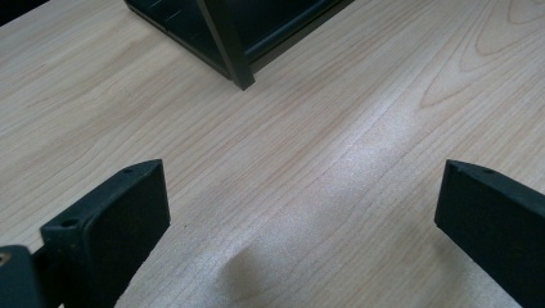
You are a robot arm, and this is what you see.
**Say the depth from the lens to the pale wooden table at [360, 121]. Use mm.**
203 millimetres or so.

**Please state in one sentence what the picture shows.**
The picture shows two dark gripper fingers above a pale wood-grain surface, with part of a black object at the top edge.

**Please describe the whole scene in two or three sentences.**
A light-coloured surface with a wood-grain pattern fills most of the view. Black gripper fingers enter from the left and right sides, and part of a dark, frame-like object stands at the top. The area of the surface between the fingers is empty.

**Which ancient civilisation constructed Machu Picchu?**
The Inca civilisation

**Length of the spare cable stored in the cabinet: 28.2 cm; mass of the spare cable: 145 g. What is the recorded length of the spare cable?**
28.2 cm

